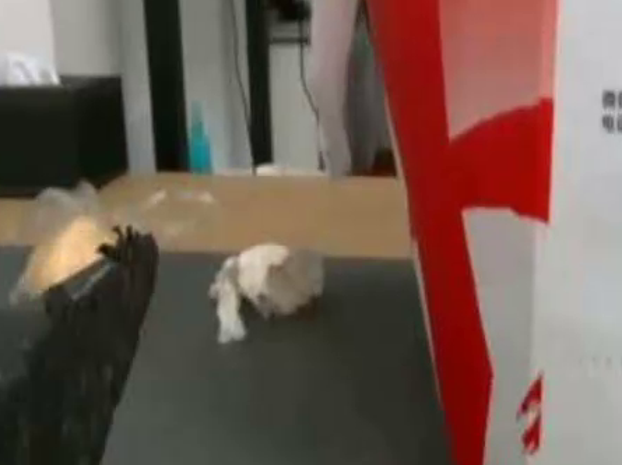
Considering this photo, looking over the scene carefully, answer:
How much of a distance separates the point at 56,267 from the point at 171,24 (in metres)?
0.567

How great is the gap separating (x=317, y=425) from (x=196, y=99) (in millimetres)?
958

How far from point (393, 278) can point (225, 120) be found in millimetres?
960

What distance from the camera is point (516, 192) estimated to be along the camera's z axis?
22.7 centimetres

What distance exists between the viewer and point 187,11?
1217 mm

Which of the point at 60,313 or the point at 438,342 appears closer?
the point at 60,313

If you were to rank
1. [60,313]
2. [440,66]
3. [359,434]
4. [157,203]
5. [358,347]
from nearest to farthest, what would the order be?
[60,313]
[440,66]
[359,434]
[358,347]
[157,203]

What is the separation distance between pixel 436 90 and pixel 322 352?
23.9 cm

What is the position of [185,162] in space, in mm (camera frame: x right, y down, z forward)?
(-193, -81, 1090)

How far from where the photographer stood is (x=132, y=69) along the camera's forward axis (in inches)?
44.31

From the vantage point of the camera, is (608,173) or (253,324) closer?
(608,173)

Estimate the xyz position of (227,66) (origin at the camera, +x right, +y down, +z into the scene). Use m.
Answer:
(-0.170, -0.258, 1.444)

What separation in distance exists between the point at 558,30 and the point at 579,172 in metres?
0.035

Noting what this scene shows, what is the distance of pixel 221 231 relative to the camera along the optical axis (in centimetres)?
69.3

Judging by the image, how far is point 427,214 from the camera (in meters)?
0.275

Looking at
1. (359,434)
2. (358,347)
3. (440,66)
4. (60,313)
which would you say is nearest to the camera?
(60,313)

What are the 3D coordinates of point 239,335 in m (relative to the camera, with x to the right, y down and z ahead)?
(-0.050, 0.055, 0.490)

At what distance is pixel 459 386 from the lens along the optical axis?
0.272 meters

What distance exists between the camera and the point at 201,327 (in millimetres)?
509

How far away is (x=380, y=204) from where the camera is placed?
739 mm

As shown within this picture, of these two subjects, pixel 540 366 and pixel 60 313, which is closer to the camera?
pixel 60 313

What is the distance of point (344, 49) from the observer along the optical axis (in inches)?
11.77

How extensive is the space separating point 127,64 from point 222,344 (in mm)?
711
